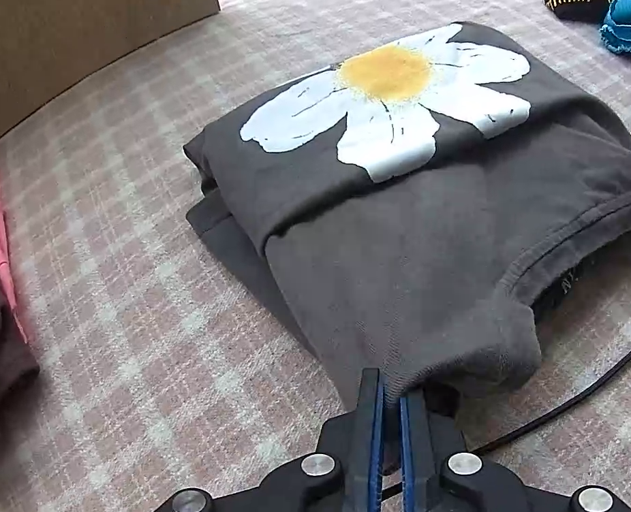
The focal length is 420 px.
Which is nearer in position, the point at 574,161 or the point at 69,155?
the point at 574,161

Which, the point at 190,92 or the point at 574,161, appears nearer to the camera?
the point at 574,161

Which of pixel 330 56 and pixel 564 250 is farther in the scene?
pixel 330 56

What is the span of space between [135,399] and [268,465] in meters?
0.082

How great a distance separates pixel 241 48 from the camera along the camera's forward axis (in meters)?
0.365

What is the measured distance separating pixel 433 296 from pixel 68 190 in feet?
0.937

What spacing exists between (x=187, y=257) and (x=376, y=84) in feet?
0.518

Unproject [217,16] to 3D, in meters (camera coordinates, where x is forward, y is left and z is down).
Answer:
(0.417, 0.125, -0.272)

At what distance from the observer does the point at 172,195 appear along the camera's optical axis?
0.899ft

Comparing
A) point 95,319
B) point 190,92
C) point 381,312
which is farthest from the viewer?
point 190,92

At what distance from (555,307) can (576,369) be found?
3.6 centimetres

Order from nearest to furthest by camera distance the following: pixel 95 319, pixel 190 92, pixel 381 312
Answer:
pixel 381 312, pixel 95 319, pixel 190 92

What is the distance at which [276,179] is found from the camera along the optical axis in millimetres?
218

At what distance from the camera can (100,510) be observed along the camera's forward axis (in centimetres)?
17.4

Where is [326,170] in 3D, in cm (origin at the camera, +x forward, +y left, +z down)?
(20.9, -0.5, -4.3)

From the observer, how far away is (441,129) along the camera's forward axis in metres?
0.208

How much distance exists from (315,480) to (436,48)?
28.8 cm

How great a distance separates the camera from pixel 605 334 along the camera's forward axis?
0.617 ft

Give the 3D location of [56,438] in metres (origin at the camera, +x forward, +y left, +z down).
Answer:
(0.196, 0.159, 0.102)

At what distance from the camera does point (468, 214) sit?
18.1 centimetres

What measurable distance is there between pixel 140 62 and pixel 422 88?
0.305 metres

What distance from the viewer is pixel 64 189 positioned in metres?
0.291

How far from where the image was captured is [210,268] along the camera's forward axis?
0.241 metres
